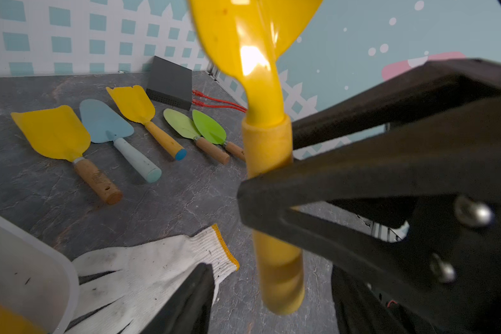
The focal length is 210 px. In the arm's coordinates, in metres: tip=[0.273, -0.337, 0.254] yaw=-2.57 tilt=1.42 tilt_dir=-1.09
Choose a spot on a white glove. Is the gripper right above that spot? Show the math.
White glove: pixel (151, 268)
Where the gripper would land: (269, 275)
Error right in the picture ≈ -0.054 m
Error up in the picture ≈ 0.092 m
Picture right, in the arm's axes = (cos(yaw), sin(yaw)) = (cos(-2.57), sin(-2.57)) = (-0.841, -0.541)
Picture up, in the arm's axes = (-sin(yaw), cos(yaw)) = (0.541, -0.841)
Move = error right × picture right + error up × picture up = -0.054 × (-0.841, -0.541) + 0.092 × (0.541, -0.841) = (0.095, -0.048) m
New position = tip + move = (0.273, -0.337) + (0.095, -0.048) = (0.368, -0.385) m
Distance to move = √(0.095² + (-0.048)²) = 0.106 m
Lined up (within 0.02 m)? 0.106 ≥ 0.02, so no
